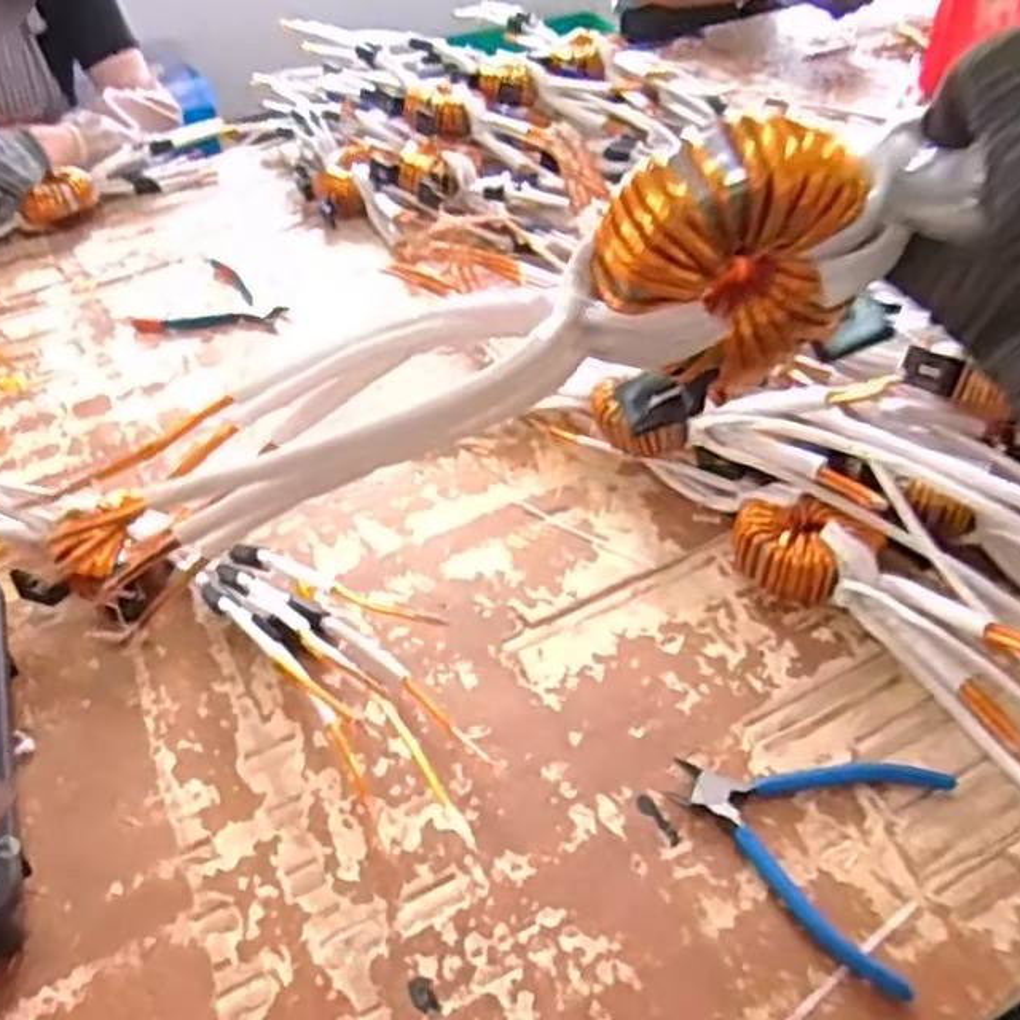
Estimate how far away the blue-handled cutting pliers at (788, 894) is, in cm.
52.6
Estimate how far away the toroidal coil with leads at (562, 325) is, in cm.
34.5
